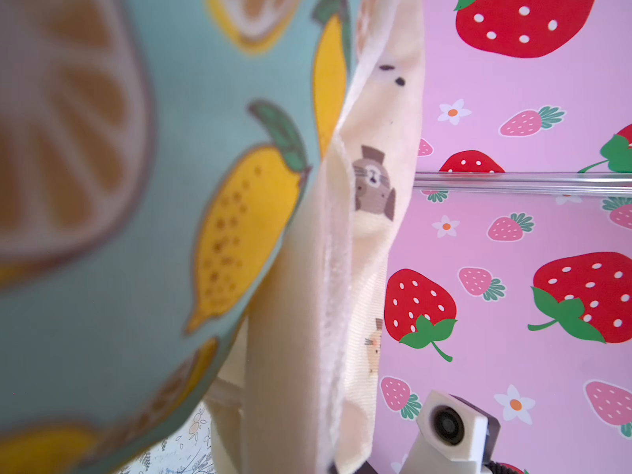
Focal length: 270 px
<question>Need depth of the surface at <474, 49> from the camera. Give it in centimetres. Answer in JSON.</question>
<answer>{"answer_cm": 48.0}</answer>
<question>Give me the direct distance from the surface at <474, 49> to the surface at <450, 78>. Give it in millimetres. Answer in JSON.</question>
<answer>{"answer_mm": 56}</answer>
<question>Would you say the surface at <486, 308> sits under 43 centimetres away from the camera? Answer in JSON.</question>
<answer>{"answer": false}</answer>
